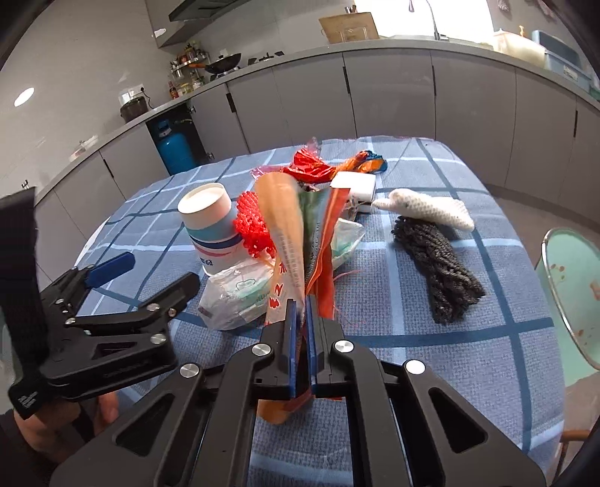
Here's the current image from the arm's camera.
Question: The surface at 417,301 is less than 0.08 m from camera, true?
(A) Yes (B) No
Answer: B

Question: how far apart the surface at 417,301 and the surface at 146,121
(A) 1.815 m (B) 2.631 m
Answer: A

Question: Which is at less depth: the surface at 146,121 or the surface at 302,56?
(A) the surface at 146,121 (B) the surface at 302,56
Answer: B

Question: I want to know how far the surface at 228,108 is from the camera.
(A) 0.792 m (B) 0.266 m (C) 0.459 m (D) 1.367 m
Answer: D

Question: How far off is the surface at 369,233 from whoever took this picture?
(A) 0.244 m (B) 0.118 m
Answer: A

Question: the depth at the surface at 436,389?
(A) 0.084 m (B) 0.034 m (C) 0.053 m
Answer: C

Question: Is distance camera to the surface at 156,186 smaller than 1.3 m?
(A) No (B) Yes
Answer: B

